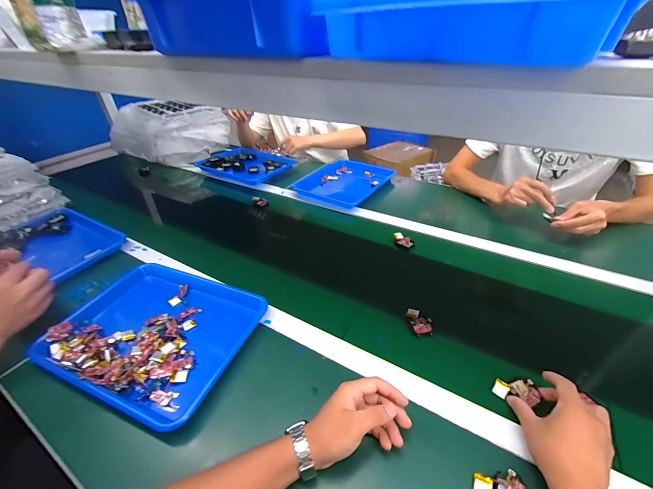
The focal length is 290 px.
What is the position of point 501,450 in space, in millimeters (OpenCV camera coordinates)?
(220, 259, 364)

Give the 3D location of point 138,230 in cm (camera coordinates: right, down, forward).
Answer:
(-92.0, -7.1, 141.4)

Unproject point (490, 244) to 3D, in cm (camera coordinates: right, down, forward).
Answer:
(42.4, -0.1, 75.0)

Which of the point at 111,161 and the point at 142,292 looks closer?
the point at 142,292

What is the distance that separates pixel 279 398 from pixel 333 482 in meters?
0.182

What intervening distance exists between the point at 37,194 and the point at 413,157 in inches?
85.86

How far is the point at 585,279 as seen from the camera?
647mm

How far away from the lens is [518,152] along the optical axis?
894 millimetres

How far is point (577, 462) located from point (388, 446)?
19.5 centimetres

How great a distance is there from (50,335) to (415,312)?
24.99 inches

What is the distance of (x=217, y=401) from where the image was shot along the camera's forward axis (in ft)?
1.511

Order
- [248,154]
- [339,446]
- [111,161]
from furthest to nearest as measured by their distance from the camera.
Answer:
[111,161] → [248,154] → [339,446]

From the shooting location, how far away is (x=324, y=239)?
156.7cm

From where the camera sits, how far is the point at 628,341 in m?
0.687

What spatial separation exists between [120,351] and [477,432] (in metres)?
0.559

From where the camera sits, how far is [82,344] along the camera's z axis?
49.1cm

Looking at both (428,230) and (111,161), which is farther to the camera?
(111,161)

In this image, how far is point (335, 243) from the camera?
1559mm

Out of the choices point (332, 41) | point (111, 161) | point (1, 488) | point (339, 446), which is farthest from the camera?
point (111, 161)

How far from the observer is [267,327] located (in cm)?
51.1

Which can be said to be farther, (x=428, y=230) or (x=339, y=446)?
(x=428, y=230)

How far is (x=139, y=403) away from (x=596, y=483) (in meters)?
0.557

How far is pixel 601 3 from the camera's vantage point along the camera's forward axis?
0.570ft
